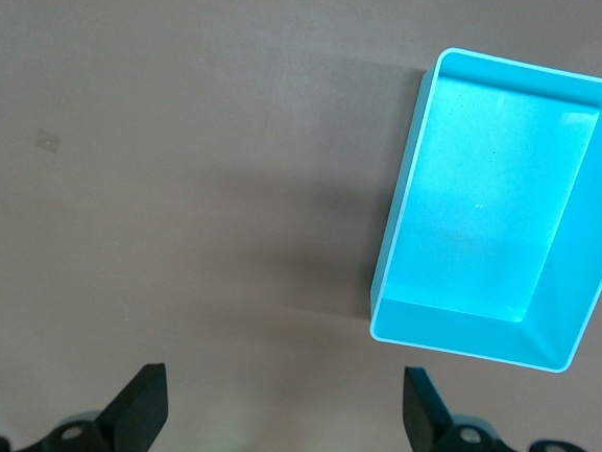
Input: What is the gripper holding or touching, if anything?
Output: The gripper isn't holding or touching anything in view.
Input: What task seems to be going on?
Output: The open gripper seems to be hovering over the surface, perhaps before picking something up or after putting something down.
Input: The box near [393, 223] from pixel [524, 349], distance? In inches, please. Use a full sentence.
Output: Pixel [524, 349] lies at a distance from the box near [393, 223] of about 9.4 in.
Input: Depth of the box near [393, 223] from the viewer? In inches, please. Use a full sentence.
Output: The distance between the lens and the box near [393, 223] is 17.7 in.
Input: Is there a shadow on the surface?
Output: Yes, there is.
